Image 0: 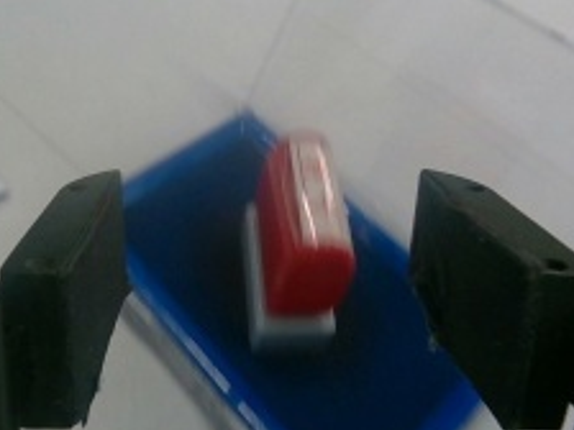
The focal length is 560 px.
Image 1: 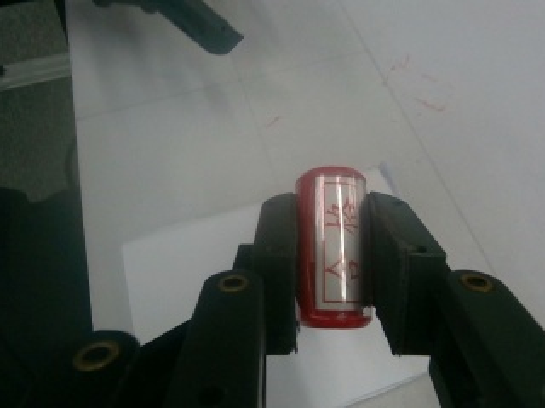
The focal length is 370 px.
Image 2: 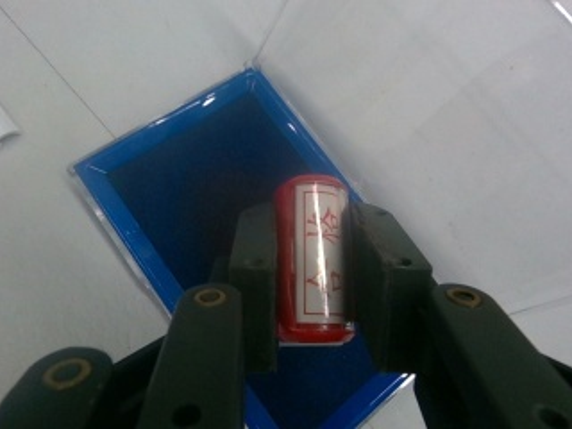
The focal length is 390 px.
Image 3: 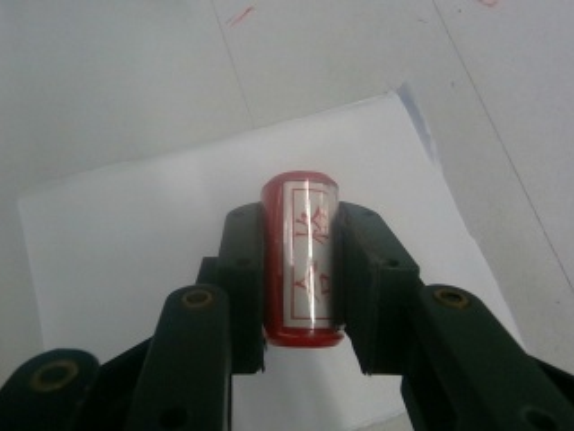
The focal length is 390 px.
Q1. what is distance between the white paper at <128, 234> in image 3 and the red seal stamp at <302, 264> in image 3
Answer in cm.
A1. around 7.0 cm

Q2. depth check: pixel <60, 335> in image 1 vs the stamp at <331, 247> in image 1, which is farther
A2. pixel <60, 335> in image 1

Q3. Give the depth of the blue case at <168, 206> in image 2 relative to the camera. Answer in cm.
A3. around 14.1 cm

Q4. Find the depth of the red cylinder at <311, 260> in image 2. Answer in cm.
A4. around 9.7 cm

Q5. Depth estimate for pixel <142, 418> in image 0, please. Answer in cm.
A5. around 17.0 cm

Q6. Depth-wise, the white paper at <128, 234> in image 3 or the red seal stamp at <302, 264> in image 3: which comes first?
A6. the red seal stamp

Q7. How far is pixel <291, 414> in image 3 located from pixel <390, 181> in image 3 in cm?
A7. around 8.6 cm

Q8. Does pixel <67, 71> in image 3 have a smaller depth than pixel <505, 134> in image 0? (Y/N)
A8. Y

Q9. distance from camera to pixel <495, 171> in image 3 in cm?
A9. around 15.3 cm

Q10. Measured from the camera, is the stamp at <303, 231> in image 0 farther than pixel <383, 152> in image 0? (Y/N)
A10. N

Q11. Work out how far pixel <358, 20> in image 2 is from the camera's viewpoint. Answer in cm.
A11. around 19.7 cm

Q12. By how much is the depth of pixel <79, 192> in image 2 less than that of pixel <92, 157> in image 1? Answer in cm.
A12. 7.4 cm

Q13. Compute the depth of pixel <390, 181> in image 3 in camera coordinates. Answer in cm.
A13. around 14.6 cm

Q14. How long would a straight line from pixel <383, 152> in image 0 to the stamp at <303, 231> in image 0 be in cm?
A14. around 9.4 cm

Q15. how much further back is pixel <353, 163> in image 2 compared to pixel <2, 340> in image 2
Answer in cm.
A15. around 4.2 cm

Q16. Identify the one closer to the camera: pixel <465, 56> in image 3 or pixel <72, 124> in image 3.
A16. pixel <72, 124> in image 3

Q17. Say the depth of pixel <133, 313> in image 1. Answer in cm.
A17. around 18.3 cm

